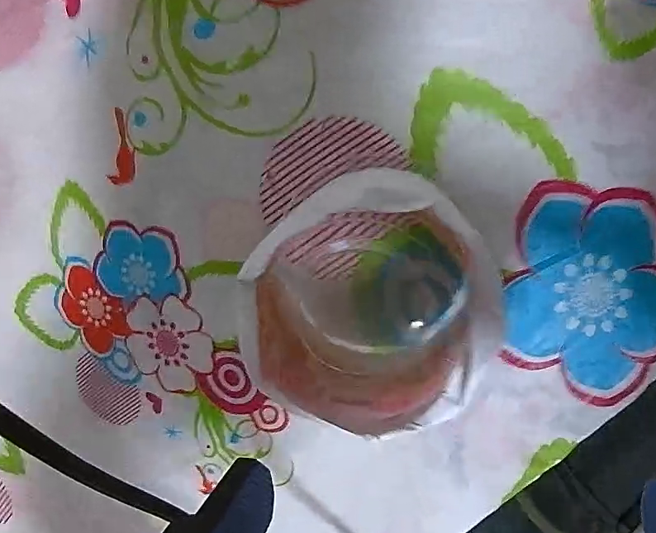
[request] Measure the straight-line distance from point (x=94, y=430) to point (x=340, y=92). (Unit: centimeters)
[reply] approximately 18.7cm
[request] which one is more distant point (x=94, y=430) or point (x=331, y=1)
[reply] point (x=94, y=430)
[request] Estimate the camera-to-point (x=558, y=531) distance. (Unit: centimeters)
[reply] approximately 33.9cm
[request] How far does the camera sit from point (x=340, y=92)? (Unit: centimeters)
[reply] approximately 17.3cm
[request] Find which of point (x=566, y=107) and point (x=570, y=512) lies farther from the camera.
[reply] point (x=570, y=512)
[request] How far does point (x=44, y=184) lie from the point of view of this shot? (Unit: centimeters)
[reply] approximately 19.7cm
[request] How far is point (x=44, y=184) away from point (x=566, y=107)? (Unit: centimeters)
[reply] approximately 21.2cm
